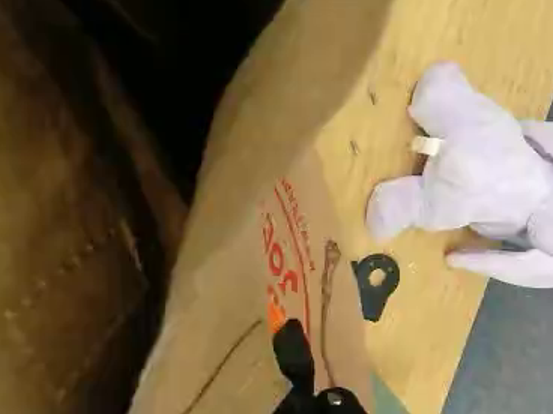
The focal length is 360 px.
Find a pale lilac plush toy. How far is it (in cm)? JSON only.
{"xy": [492, 183], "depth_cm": 40.3}
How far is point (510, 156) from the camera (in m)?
0.403
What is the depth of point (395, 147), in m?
0.499
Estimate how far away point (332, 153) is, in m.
0.489
